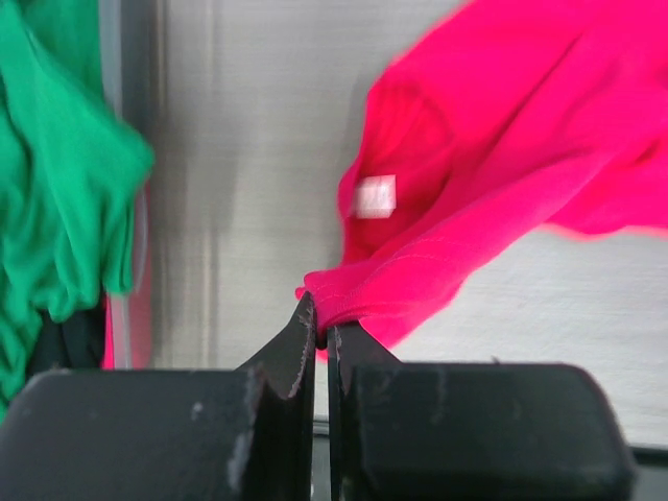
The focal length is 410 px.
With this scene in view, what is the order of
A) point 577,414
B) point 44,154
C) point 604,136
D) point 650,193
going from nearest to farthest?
point 577,414 → point 44,154 → point 604,136 → point 650,193

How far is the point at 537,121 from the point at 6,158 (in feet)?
1.122

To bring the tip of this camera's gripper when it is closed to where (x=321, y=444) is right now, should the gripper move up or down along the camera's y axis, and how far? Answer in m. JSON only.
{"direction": "down", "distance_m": 0.151}

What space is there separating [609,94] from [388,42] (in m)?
0.151

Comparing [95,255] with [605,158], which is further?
[605,158]

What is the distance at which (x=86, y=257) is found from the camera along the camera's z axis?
0.740 ft

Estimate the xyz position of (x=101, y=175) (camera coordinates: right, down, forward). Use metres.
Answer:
(-0.127, -0.042, 0.221)

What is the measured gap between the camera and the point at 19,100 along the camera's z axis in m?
0.262

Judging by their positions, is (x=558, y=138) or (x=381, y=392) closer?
(x=381, y=392)

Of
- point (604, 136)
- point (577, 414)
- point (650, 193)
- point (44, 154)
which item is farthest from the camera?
point (650, 193)

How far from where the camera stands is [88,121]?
22.0cm

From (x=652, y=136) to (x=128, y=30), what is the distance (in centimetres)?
34.0

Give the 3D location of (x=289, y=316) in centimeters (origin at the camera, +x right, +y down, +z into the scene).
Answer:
(-3.8, 5.3, 34.3)

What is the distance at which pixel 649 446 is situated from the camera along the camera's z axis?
0.335m

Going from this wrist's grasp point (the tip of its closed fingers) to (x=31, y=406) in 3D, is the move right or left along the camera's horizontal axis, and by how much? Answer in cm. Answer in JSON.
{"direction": "left", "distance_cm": 2.0}

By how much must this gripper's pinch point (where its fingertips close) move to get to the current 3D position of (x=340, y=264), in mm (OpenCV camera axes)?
(8, -9, 167)

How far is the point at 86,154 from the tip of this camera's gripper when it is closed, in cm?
16.4

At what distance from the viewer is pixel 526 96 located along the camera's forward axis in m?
0.275

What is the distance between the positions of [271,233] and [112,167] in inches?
5.26

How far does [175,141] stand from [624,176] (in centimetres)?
33.0

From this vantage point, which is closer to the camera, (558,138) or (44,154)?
(44,154)

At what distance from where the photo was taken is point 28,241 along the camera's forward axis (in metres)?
0.248

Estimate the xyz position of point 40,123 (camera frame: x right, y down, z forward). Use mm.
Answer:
(-163, -71, 224)

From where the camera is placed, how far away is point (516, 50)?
27.6cm

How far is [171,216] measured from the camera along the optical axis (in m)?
0.335

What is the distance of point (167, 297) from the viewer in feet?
1.145

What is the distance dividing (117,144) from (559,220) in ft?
0.974
